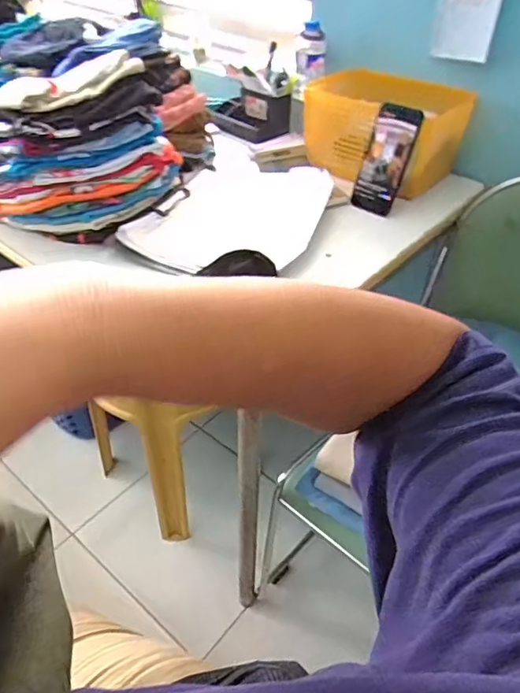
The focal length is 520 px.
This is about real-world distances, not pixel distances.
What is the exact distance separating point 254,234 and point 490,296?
53.0cm

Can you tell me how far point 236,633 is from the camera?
103.6 cm

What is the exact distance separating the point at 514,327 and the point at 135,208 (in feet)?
2.319

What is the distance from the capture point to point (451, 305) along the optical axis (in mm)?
1079

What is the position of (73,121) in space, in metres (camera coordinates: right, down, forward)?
(-0.240, -0.290, 0.668)

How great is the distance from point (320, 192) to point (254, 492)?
1.591 ft

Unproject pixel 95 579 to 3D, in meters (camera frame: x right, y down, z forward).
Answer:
(-0.352, 0.499, 1.112)

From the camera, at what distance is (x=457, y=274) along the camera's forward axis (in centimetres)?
104.0

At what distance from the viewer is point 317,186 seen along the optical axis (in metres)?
0.860

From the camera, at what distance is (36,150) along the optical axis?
0.639m

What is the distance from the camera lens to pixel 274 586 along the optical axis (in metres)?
1.051

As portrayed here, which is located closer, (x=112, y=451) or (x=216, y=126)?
(x=216, y=126)

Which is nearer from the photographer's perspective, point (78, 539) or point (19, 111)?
point (19, 111)

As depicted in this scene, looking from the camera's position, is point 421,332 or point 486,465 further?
point 421,332

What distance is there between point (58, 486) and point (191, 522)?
36.0 centimetres

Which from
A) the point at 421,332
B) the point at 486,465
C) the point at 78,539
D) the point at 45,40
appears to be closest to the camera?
the point at 486,465

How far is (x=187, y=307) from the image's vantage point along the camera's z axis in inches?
7.64

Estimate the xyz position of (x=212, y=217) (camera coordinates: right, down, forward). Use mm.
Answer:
(-75, -203, 817)

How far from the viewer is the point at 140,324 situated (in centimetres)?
18.0

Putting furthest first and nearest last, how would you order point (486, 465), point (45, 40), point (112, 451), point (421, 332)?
1. point (112, 451)
2. point (45, 40)
3. point (421, 332)
4. point (486, 465)

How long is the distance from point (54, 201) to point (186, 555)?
2.653 feet

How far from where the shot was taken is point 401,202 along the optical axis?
2.852 ft

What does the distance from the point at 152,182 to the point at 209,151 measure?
0.701ft
